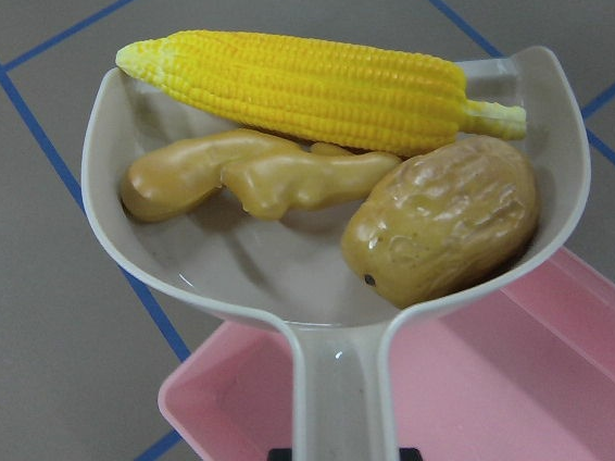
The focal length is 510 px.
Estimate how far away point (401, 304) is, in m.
0.18
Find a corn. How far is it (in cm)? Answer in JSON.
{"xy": [349, 96], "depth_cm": 20.8}
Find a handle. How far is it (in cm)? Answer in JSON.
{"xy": [342, 403], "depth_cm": 13.1}
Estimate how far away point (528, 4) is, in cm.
50.4
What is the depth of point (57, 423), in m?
0.39
